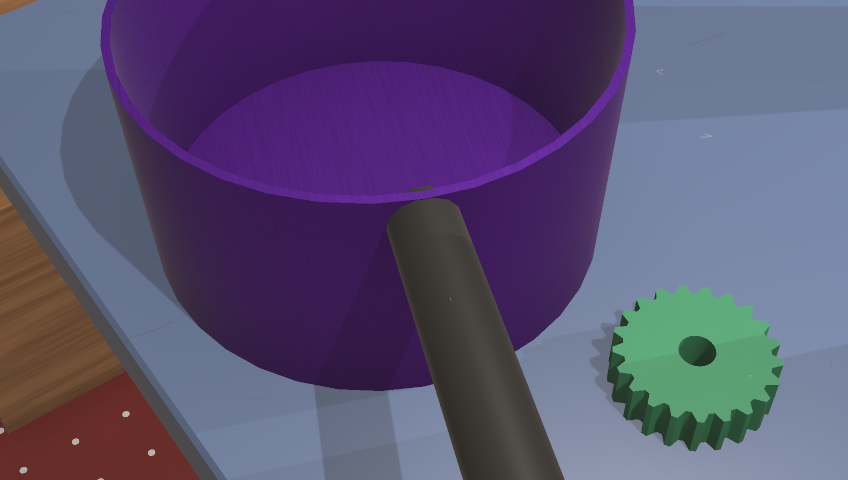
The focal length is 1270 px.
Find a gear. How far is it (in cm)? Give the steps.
Pixel: (694, 367)
Edges: (610, 351), (778, 384)
Size in the image = √((778 - 610)² + (384 - 351)²) = 171 px
Physical size ≈ 5.4 cm
Depth = focal length · physical size / size in the image = 1270 · 5.4 / 171 = 40.1 cm
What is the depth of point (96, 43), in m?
0.543
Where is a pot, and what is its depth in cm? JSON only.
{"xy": [372, 136], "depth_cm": 49.9}
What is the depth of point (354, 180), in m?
0.483
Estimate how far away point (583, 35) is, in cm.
45.6
